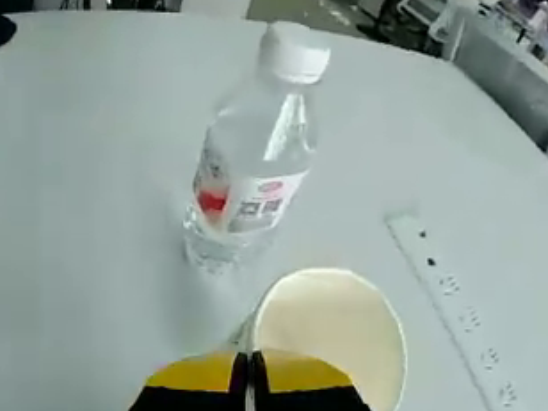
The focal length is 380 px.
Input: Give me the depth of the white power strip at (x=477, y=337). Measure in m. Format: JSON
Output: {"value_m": 0.288}
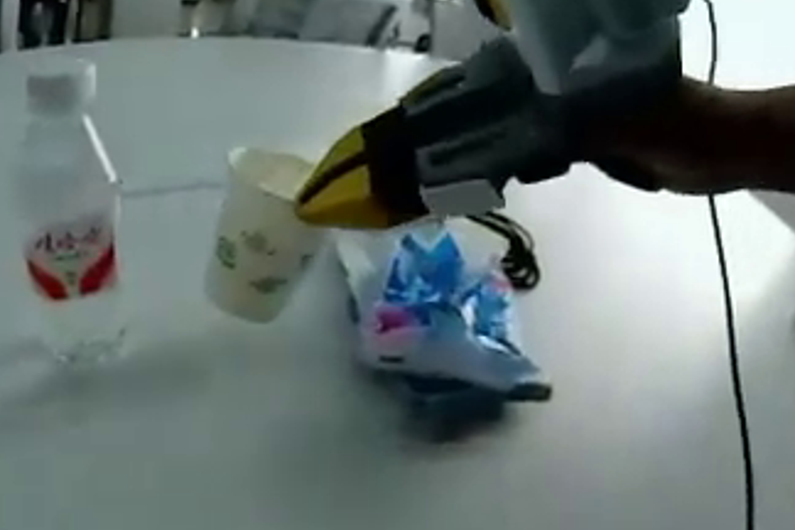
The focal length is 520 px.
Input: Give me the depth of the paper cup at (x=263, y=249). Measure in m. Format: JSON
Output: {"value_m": 0.278}
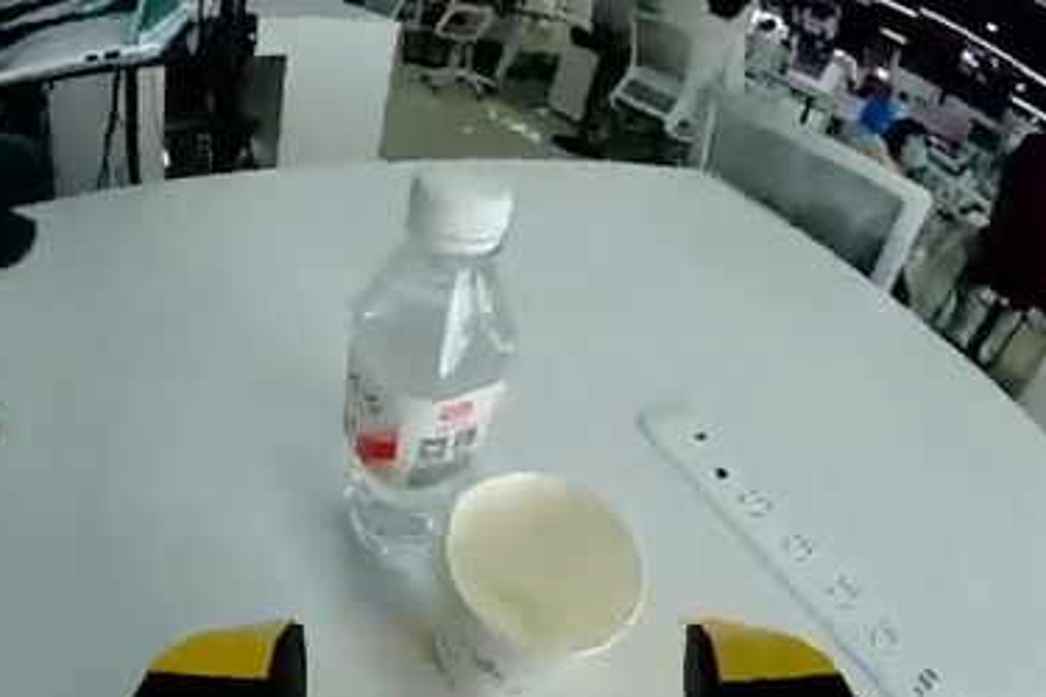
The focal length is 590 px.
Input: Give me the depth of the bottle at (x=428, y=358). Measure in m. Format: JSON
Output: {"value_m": 0.207}
